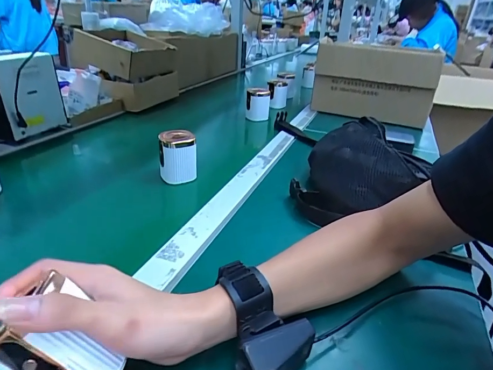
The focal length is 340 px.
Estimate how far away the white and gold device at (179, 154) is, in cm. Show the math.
Endpoints: (177, 129), (177, 184)
Physical span ~ 9.0 cm
Span in the image = 184 - 129 = 55 px
Distance = focal length * physical span / span in the image = 340 * 9.0 / 55 = 55.6 cm
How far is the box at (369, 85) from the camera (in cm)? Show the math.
Endpoints: (314, 70), (436, 90)
Physical span ~ 33.3 cm
Span in the image = sqrt((436 - 314)**2 + (90 - 70)**2) = 124 px
Distance = focal length * physical span / span in the image = 340 * 33.3 / 124 = 91.3 cm
